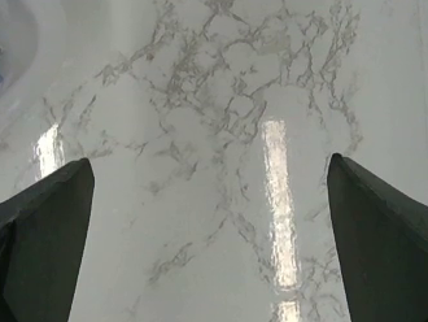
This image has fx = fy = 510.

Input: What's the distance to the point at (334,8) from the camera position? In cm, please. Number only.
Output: 35.9
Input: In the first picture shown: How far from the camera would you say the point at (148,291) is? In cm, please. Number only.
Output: 36.8
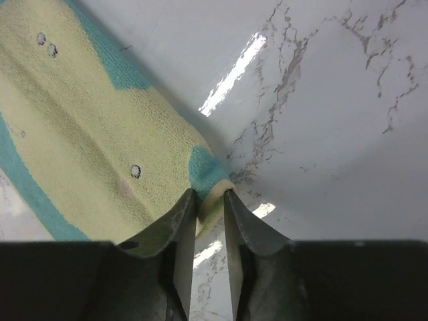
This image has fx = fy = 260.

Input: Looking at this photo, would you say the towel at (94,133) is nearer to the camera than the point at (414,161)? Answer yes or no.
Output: no
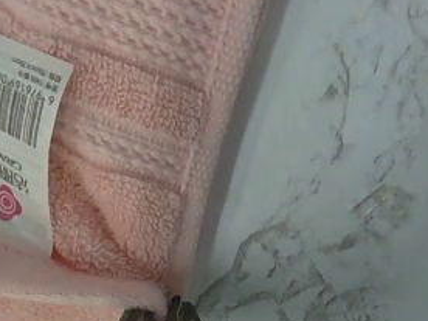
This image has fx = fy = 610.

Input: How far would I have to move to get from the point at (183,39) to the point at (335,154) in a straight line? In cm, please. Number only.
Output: 4.2
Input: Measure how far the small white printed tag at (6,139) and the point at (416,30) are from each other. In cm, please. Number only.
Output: 9.6
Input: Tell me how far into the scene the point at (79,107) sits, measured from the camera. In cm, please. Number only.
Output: 14.2
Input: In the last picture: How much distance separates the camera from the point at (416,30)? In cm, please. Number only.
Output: 12.7
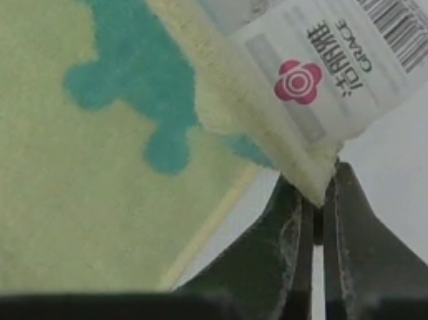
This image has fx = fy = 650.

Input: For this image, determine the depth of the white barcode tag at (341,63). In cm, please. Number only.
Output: 12.7
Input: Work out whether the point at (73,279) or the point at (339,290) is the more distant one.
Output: point at (73,279)
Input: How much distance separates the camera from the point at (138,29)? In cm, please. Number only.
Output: 27.6
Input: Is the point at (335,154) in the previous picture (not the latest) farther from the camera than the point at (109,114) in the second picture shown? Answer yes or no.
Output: no
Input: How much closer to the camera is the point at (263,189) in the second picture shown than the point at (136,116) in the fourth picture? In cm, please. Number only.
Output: 12.9
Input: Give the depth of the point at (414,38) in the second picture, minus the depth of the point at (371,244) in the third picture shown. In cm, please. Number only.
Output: -3.2
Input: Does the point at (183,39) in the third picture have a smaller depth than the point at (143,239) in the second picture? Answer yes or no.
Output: no
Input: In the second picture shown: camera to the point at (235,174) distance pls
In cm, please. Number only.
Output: 15.8
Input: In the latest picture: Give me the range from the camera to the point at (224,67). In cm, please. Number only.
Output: 12.4
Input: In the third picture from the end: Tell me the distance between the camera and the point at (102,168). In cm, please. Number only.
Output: 19.6
